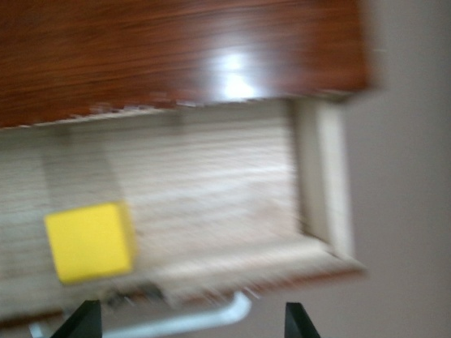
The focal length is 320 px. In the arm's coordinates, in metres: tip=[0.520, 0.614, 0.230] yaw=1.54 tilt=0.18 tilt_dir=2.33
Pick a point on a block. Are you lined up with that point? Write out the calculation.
Block: at (89, 241)
Where the gripper would land: (189, 274)
Error right in the picture ≈ -0.066 m
Error up in the picture ≈ 0.031 m
Picture right, in the arm's axes = (cos(yaw), sin(yaw)) = (cos(1.54), sin(1.54)) = (0.031, 1.000)
Picture up, in the arm's axes = (-sin(yaw), cos(yaw)) = (-1.000, 0.031)
Move = error right × picture right + error up × picture up = -0.066 × (0.031, 1.000) + 0.031 × (-1.000, 0.031) = (-0.033, -0.065) m
New position = tip + move = (0.520, 0.614) + (-0.033, -0.065) = (0.487, 0.549) m
Distance to move = √((-0.033)² + (-0.065)²) = 0.073 m
Lined up (within 0.02 m)? 0.073 ≥ 0.02, so no
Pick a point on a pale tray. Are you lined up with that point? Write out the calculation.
Pale tray: at (224, 195)
Where the gripper would land: (189, 274)
Error right in the picture ≈ 0.034 m
Error up in the picture ≈ 0.060 m
Picture right, in the arm's axes = (cos(yaw), sin(yaw)) = (cos(1.54), sin(1.54)) = (0.031, 1.000)
Picture up, in the arm's axes = (-sin(yaw), cos(yaw)) = (-1.000, 0.031)
Move = error right × picture right + error up × picture up = 0.034 × (0.031, 1.000) + 0.060 × (-1.000, 0.031) = (-0.059, 0.036) m
New position = tip + move = (0.520, 0.614) + (-0.059, 0.036) = (0.461, 0.650) m
Distance to move = √((-0.059)² + 0.036²) = 0.069 m
Lined up (within 0.02 m)? 0.069 ≥ 0.02, so no
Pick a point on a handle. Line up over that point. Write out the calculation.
Handle: at (182, 321)
Where the gripper would land: (189, 274)
Error right in the picture ≈ -0.003 m
Error up in the picture ≈ -0.079 m
Picture right, in the arm's axes = (cos(yaw), sin(yaw)) = (cos(1.54), sin(1.54)) = (0.031, 1.000)
Picture up, in the arm's axes = (-sin(yaw), cos(yaw)) = (-1.000, 0.031)
Move = error right × picture right + error up × picture up = -0.003 × (0.031, 1.000) + (-0.079) × (-1.000, 0.031) = (0.079, -0.005) m
New position = tip + move = (0.520, 0.614) + (0.079, -0.005) = (0.599, 0.609) m
Distance to move = √(0.079² + (-0.005)²) = 0.079 m
Already lined up (within 0.02 m)? 0.079 ≥ 0.02, so no
